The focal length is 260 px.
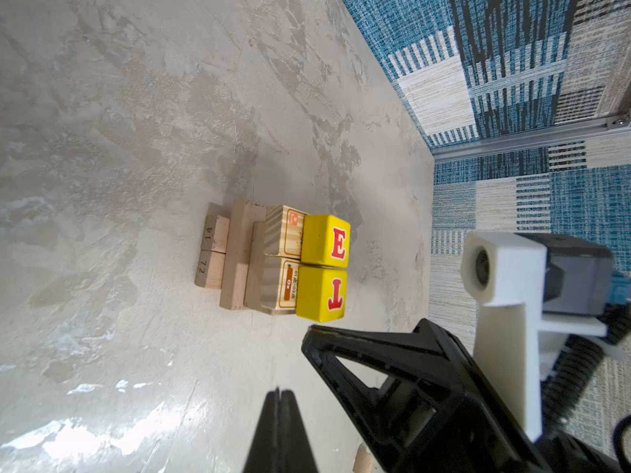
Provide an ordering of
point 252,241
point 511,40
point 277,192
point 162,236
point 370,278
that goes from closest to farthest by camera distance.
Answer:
point 162,236 → point 252,241 → point 277,192 → point 370,278 → point 511,40

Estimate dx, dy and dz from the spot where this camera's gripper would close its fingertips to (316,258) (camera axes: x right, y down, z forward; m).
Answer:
(0.013, -0.036, 0.070)

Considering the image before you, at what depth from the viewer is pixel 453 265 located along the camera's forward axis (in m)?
0.81

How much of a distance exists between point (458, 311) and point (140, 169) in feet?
2.73

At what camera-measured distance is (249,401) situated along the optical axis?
23.4cm

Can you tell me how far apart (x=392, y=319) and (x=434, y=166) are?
53.6 centimetres

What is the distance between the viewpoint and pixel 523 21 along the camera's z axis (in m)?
0.45

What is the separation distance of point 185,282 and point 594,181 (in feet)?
2.92

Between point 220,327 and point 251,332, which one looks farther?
point 251,332

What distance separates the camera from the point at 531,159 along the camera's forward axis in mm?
752

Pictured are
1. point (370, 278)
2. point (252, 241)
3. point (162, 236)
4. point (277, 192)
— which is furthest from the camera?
point (370, 278)

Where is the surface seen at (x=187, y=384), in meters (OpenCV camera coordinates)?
(-0.093, 0.100, 0.184)

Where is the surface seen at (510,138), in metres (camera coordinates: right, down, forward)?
(0.500, -0.241, 0.762)

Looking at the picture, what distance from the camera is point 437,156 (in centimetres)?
84.8

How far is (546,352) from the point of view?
0.15 m

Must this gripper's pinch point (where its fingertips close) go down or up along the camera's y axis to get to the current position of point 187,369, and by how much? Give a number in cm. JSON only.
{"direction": "down", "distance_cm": 4.1}

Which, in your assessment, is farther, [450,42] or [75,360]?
[450,42]

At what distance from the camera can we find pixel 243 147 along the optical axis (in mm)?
223

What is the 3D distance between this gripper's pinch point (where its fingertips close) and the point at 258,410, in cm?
18.3

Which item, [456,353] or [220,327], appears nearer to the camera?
[456,353]

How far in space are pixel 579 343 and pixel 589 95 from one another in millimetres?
706

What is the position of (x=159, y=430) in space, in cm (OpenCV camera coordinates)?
(-10.4, 12.1, 16.8)

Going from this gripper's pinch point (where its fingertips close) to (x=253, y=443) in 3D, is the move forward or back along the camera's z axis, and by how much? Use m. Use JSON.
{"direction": "back", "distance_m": 0.027}

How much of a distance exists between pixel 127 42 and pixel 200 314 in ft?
0.57

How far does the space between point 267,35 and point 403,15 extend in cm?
30.5

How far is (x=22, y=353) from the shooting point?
111 millimetres

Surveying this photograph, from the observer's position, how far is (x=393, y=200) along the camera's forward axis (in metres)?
0.54
